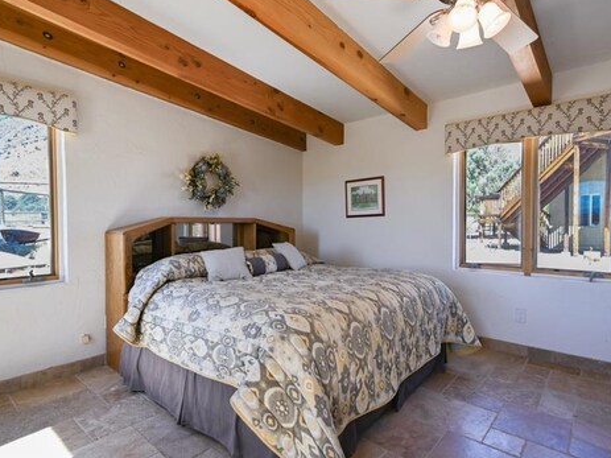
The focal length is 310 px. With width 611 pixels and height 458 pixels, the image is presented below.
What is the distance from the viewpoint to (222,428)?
1742 millimetres

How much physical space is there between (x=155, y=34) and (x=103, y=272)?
1.96 metres

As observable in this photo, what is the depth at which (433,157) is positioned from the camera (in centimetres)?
323

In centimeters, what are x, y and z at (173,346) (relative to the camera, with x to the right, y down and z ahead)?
(-78, 72, 201)

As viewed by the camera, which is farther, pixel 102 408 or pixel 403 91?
pixel 403 91

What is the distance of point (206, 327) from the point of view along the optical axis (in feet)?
5.98

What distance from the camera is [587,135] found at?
244 centimetres

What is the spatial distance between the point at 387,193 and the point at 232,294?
2.28 m

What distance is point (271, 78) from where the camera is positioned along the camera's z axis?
290cm

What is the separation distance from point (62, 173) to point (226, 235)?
1.48m

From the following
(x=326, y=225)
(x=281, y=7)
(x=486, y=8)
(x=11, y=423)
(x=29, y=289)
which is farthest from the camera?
(x=326, y=225)

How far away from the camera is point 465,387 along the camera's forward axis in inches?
88.7

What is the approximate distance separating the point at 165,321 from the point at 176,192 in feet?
5.26

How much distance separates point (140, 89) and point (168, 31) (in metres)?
0.80

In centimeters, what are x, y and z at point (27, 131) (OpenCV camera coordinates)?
(-209, -74, 266)

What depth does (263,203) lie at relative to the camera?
417 centimetres

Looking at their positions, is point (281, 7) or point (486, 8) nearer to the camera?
point (486, 8)

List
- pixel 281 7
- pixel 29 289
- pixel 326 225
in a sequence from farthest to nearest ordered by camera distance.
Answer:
pixel 326 225
pixel 29 289
pixel 281 7

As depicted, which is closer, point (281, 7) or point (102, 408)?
point (281, 7)

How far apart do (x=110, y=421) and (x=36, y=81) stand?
2.50 meters

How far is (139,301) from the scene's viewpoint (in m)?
2.38

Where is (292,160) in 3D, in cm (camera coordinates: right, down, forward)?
(-15, -98, 454)

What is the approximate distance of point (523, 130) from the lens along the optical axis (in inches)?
102
